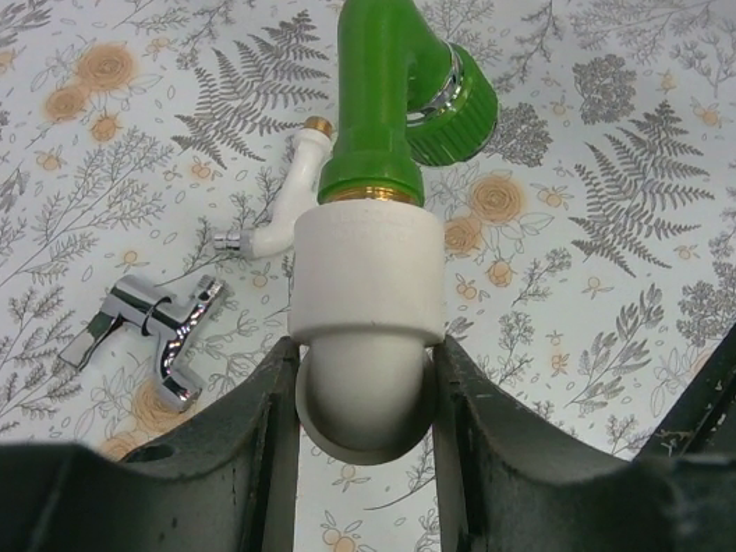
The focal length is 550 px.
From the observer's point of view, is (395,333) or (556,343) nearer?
(395,333)

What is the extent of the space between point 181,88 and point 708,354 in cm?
42.4

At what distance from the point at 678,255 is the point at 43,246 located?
0.441 m

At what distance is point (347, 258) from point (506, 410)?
0.048 m

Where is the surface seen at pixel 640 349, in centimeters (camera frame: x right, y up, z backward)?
(18.2, -4.9, -35.8)

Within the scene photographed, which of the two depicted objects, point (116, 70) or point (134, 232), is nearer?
point (134, 232)

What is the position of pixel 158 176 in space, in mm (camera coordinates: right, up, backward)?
(-150, 71, -392)

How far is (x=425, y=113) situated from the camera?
0.174m

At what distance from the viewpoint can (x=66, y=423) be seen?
0.332m

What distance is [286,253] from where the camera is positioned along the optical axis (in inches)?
14.74

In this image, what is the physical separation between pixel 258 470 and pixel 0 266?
14.39 inches

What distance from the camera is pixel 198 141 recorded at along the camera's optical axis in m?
0.403

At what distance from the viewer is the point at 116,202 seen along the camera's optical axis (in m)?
0.384

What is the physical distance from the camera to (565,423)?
1.118 feet

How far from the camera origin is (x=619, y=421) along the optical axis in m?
0.342

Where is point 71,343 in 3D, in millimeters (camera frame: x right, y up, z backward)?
(-181, -41, -334)

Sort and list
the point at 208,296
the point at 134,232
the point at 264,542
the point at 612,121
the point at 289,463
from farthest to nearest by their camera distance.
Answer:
the point at 612,121 > the point at 134,232 > the point at 208,296 > the point at 289,463 > the point at 264,542

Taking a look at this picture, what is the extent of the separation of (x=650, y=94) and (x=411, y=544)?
381 mm

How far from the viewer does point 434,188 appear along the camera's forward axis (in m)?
0.395

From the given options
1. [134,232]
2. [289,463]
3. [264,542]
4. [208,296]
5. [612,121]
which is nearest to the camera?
[264,542]

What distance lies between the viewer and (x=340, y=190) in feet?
0.440

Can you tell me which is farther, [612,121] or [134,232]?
[612,121]

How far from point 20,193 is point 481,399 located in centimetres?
39.7
